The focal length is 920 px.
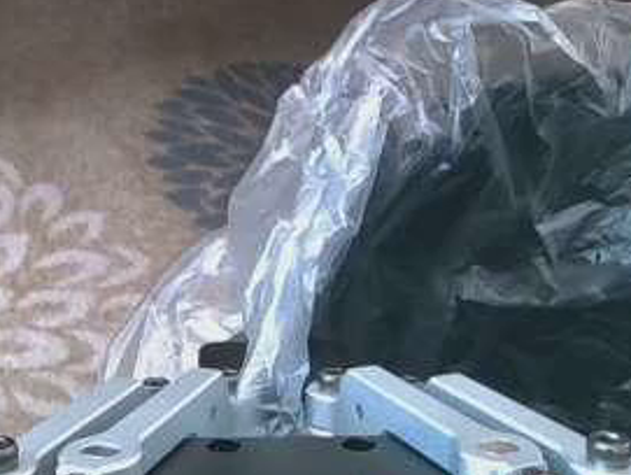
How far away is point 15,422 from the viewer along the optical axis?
604 millimetres

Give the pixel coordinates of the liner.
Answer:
[406, 136]

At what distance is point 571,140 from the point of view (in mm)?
259

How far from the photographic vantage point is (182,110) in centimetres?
91.9

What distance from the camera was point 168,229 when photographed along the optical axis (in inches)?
30.97

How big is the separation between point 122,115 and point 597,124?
684 millimetres

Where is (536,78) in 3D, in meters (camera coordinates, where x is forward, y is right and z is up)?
(0.249, 0.059, 0.043)

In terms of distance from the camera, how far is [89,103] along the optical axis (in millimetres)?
880

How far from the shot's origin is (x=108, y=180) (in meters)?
0.806

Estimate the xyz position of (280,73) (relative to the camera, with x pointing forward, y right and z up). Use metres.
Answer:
(1.029, -0.040, 0.186)

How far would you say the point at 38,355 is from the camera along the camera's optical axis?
649mm

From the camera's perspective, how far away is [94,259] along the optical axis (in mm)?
733
